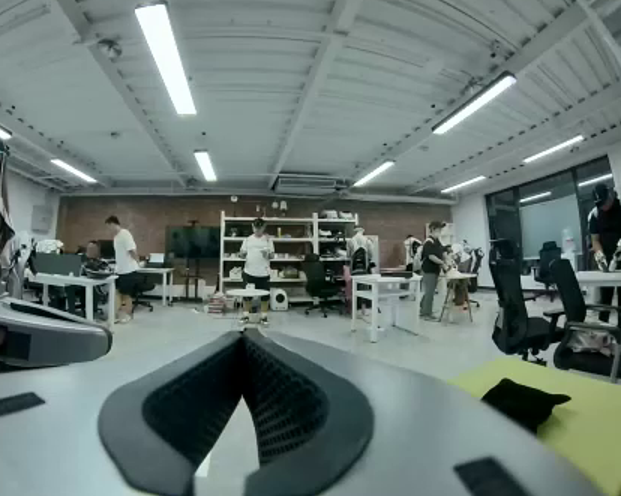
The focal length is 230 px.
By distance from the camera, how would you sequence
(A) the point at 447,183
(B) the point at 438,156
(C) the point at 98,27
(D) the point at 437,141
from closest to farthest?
(C) the point at 98,27, (D) the point at 437,141, (B) the point at 438,156, (A) the point at 447,183

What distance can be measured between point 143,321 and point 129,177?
3.224m

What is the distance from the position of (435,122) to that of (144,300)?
5842mm

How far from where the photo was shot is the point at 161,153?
107.76 inches

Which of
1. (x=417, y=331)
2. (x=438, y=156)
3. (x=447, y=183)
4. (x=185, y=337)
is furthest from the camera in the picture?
(x=447, y=183)

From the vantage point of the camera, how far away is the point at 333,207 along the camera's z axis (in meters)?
5.255

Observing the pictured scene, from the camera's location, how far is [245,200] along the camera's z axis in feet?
15.449

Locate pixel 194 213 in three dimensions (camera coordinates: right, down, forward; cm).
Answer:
(-245.5, -71.3, 436.6)

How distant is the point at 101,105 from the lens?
5.230 feet

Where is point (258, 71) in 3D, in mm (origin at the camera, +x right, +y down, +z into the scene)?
(-417, -1732, 1801)

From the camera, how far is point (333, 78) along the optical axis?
6.774 feet

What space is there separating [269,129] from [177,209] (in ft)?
9.187

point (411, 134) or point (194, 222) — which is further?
point (194, 222)

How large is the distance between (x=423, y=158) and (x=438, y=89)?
6.864 feet

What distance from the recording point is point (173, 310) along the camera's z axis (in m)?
3.389

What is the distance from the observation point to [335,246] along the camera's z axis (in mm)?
5161

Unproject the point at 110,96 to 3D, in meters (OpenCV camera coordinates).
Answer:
(-2.122, -1.677, 1.522)

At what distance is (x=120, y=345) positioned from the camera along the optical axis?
5.789ft

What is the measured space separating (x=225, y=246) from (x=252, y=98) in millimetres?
3034

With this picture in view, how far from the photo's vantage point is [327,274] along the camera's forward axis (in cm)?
491.2

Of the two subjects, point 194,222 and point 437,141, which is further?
point 194,222

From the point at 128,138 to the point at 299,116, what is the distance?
8.420 feet

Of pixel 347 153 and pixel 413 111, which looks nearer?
pixel 413 111
